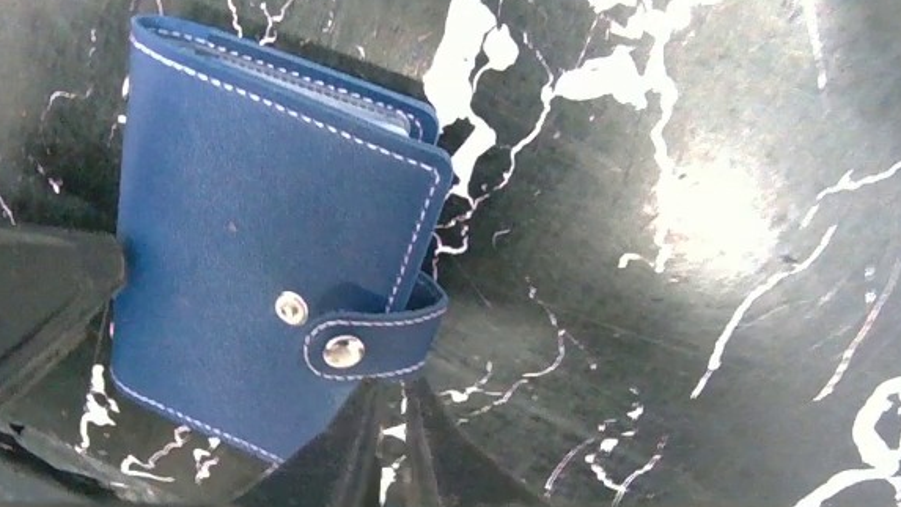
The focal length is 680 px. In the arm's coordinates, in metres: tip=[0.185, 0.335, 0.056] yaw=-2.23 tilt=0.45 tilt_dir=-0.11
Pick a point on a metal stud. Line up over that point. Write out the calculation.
Metal stud: pixel (346, 350)
Spot straight below the gripper: (377, 356)
Gap right in the image ≈ -0.007 m
Gap up in the image ≈ 0.001 m
Image right, in the arm's axes = (cos(yaw), sin(yaw)) = (cos(-2.23), sin(-2.23)) = (-0.612, -0.790)
Image up, in the arm's axes = (-sin(yaw), cos(yaw)) = (0.790, -0.612)
Move = gap right × image right + gap up × image up = -0.007 × (-0.612, -0.790) + 0.001 × (0.790, -0.612) = (0.005, 0.005) m
New position = tip + move = (0.185, 0.335) + (0.005, 0.005) = (0.190, 0.340) m
Distance to move = √(0.005² + 0.005²) = 0.007 m
Lined up before moving (within 0.02 m)? 0.007 < 0.02, so yes
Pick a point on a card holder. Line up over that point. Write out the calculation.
Card holder: pixel (285, 172)
Spot straight below the gripper: (377, 356)
Gap right in the image ≈ -0.022 m
Gap up in the image ≈ 0.040 m
Image right, in the arm's axes = (cos(yaw), sin(yaw)) = (cos(-2.23), sin(-2.23)) = (-0.612, -0.790)
Image up, in the arm's axes = (-sin(yaw), cos(yaw)) = (0.790, -0.612)
Move = gap right × image right + gap up × image up = -0.022 × (-0.612, -0.790) + 0.040 × (0.790, -0.612) = (0.045, -0.007) m
New position = tip + move = (0.185, 0.335) + (0.045, -0.007) = (0.230, 0.328) m
Distance to move = √(0.045² + (-0.007)²) = 0.046 m
Lined up before moving (within 0.02 m)? 0.046 ≥ 0.02, so no
